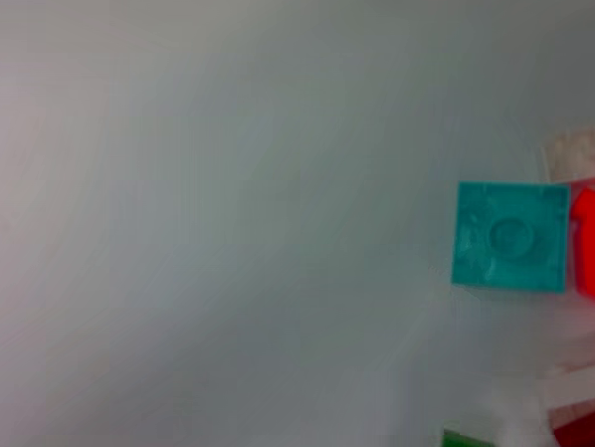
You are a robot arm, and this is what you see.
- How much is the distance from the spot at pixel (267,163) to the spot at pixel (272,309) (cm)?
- 5.1 cm
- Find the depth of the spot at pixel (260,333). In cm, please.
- 20.4 cm
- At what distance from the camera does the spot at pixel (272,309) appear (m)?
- 0.204 m
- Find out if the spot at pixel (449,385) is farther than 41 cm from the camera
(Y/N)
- N
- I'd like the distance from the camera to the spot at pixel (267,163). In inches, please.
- 8.3 in
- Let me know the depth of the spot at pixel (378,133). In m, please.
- 0.203 m
